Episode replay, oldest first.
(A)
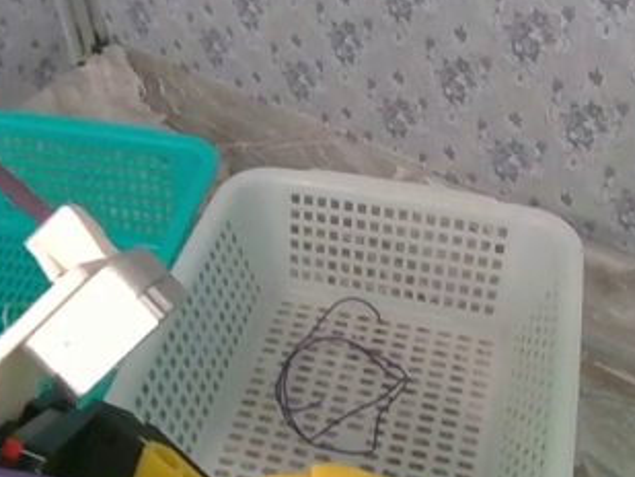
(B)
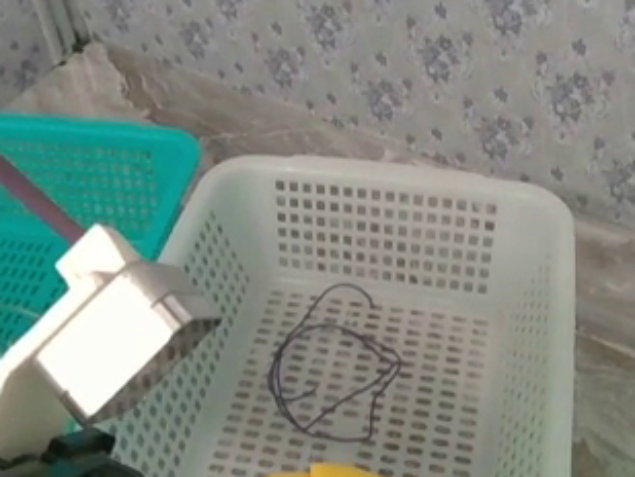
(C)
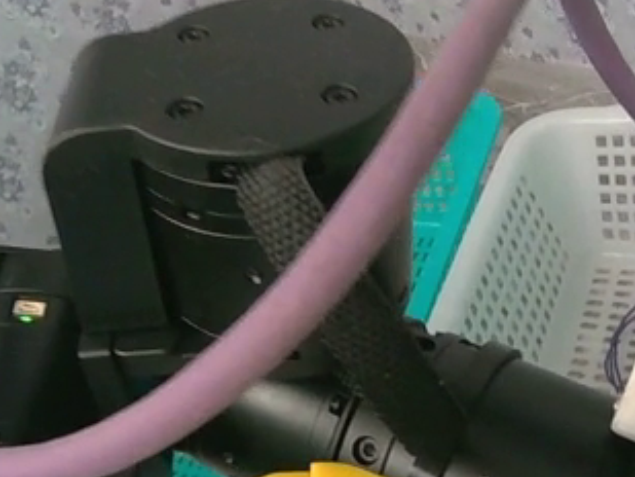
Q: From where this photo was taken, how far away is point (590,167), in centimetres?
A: ~52.5 cm
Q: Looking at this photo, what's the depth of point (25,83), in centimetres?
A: ~72.4 cm
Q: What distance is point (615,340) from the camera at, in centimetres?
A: ~49.7 cm
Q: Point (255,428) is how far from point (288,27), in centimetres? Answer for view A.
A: ~39.8 cm
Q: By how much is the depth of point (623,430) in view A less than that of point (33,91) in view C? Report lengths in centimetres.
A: 16.3 cm
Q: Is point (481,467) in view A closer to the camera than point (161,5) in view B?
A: yes
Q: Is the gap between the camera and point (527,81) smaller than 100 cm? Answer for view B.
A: yes
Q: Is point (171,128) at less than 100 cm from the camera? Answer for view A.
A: yes
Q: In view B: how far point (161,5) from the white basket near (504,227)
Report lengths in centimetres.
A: ~47.4 cm
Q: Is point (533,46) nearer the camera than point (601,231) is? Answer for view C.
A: no
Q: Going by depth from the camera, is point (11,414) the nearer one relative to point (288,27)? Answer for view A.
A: yes
